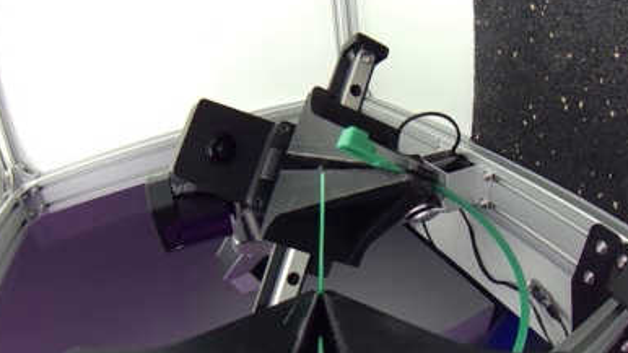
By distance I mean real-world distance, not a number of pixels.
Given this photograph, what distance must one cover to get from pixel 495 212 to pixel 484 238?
0.098 metres

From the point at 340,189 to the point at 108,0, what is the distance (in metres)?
0.688

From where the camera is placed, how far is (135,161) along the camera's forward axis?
66.2 cm

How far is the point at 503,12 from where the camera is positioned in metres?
0.360

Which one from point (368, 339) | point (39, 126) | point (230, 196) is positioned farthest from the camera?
point (39, 126)

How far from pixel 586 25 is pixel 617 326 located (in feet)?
0.898

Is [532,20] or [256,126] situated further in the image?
[532,20]

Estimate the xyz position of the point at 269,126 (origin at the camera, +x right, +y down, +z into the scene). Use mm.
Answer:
(-24, -27, 195)

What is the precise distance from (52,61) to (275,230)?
0.685 m

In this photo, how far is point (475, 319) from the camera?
1438 millimetres

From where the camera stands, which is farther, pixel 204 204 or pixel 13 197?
pixel 13 197

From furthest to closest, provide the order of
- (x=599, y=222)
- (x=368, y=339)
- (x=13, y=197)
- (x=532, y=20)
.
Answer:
(x=13, y=197) > (x=532, y=20) > (x=599, y=222) > (x=368, y=339)

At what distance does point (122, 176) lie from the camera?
2.164ft

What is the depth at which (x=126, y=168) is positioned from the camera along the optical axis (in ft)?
2.157

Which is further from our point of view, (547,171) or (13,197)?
(13,197)

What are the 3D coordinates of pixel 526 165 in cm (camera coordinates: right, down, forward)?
(25.5, -1.7, 39.5)

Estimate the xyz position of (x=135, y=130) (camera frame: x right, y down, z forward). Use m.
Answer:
(-0.357, -0.096, 0.681)

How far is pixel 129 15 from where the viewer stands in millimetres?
593

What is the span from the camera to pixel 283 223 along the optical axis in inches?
6.03

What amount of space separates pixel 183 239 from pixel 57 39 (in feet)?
1.948

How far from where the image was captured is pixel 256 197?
184 mm

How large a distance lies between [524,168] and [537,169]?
21 millimetres

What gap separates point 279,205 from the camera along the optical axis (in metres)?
0.153
